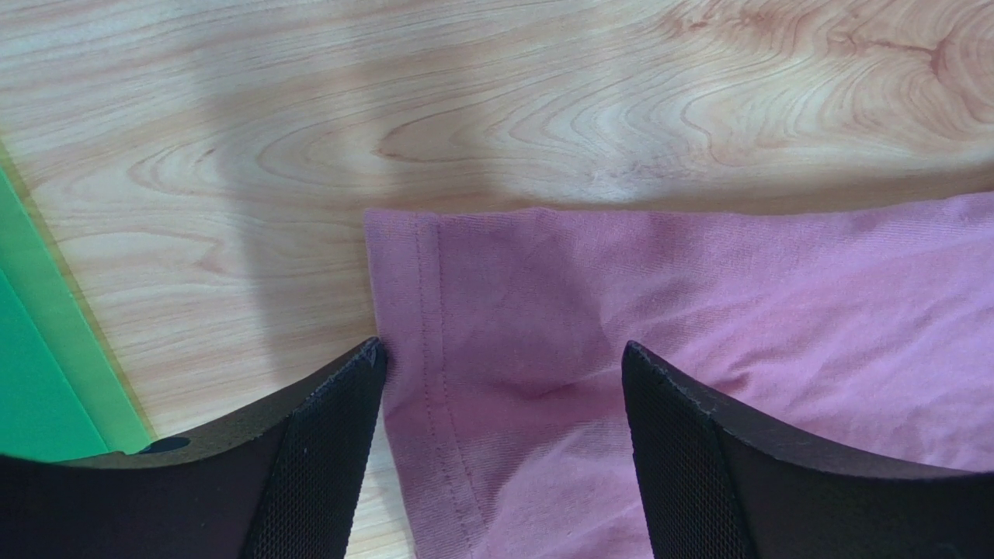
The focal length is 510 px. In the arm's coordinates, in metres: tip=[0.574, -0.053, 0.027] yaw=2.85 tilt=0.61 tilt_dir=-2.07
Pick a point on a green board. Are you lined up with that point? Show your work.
Green board: pixel (36, 280)
Where the gripper would land if lowered straight down: (499, 341)
Gap right in the picture: about -0.122 m
Gap up in the picture: about 0.024 m
Picture right, in the arm's axes = (cos(yaw), sin(yaw)) = (cos(2.85), sin(2.85)) = (-0.958, 0.287)
Picture up, in the arm's axes = (-sin(yaw), cos(yaw)) = (-0.287, -0.958)
Move = gap right * picture right + gap up * picture up = -0.122 * (-0.958, 0.287) + 0.024 * (-0.287, -0.958) = (0.110, -0.058) m
Goal = tip + move = (0.574, -0.053) + (0.110, -0.058) = (0.684, -0.111) m
Distance to move = sqrt(0.110^2 + (-0.058)^2) = 0.124 m
Lined up (within 0.02 m)? 0.124 >= 0.02, so no
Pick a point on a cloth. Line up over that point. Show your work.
Cloth: pixel (819, 311)
Where the gripper would land if lowered straight down: (499, 341)
Gap right in the picture: about 0.111 m
Gap up in the picture: about 0.005 m
Picture right, in the arm's axes = (cos(yaw), sin(yaw)) = (cos(2.85), sin(2.85)) = (-0.958, 0.287)
Picture up, in the arm's axes = (-sin(yaw), cos(yaw)) = (-0.287, -0.958)
Move = gap right * picture right + gap up * picture up = 0.111 * (-0.958, 0.287) + 0.005 * (-0.287, -0.958) = (-0.108, 0.027) m
Goal = tip + move = (0.574, -0.053) + (-0.108, 0.027) = (0.466, -0.026) m
Distance to move = sqrt((-0.108)^2 + 0.027^2) = 0.111 m
Already lined up (within 0.02 m)? 0.111 >= 0.02, so no
